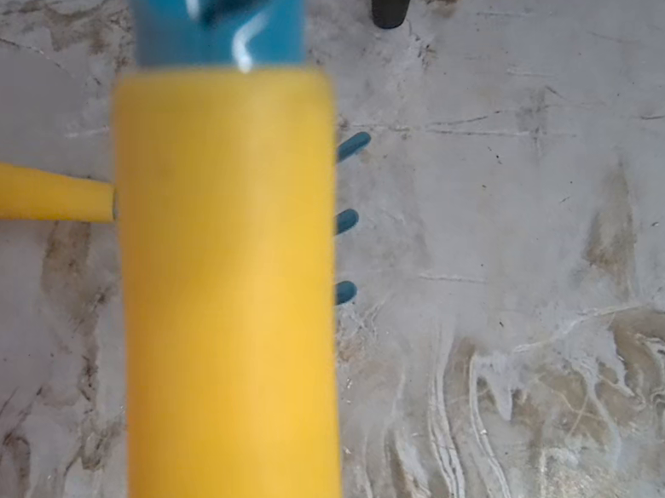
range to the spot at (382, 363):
26 cm
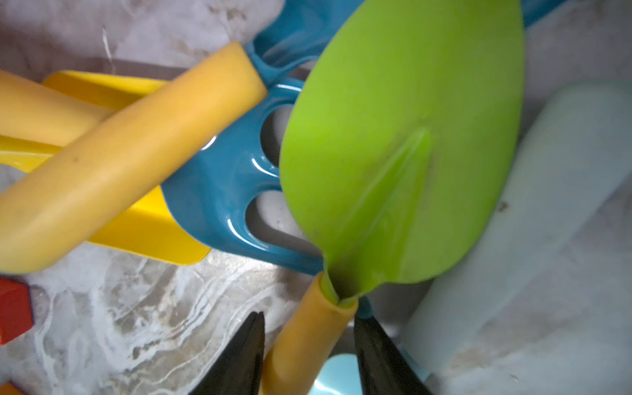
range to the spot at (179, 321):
12 cm
